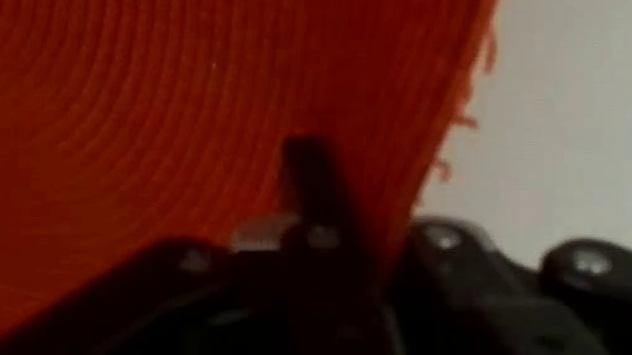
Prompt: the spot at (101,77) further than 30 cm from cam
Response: nope

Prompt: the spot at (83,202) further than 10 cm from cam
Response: yep

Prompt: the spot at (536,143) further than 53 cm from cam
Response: nope

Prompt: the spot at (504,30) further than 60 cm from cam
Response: nope

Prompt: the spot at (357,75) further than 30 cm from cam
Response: nope

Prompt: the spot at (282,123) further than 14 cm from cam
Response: yep

